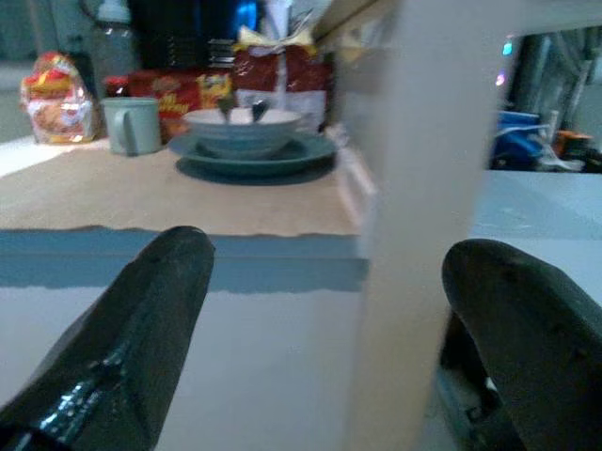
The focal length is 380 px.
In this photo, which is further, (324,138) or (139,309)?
(324,138)

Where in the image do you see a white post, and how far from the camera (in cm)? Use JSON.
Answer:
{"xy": [433, 188], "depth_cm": 34.6}

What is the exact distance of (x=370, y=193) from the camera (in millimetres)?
381

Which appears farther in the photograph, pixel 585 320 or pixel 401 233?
pixel 401 233

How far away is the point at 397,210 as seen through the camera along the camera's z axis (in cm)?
35.7

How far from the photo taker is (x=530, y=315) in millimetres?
70

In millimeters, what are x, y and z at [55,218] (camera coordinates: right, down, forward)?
(-235, -2, 361)

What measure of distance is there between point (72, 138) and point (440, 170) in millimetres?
614

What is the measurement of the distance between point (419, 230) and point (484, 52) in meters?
0.161

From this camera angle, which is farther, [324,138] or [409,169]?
[324,138]

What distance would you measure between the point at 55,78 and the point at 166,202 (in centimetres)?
40.6

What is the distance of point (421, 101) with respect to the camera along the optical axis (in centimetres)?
31.5

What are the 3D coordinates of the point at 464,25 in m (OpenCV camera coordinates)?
(0.125, -0.149, 0.289)

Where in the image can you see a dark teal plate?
[282, 157]

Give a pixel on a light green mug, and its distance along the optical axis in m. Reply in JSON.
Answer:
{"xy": [132, 123], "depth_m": 0.572}

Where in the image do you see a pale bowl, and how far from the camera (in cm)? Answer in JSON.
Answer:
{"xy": [243, 130], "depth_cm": 46.5}

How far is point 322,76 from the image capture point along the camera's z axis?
645mm

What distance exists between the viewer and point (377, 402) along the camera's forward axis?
18.72 inches

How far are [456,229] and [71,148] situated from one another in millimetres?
608

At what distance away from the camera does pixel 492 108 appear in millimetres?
315

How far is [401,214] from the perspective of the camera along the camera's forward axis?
0.359 metres
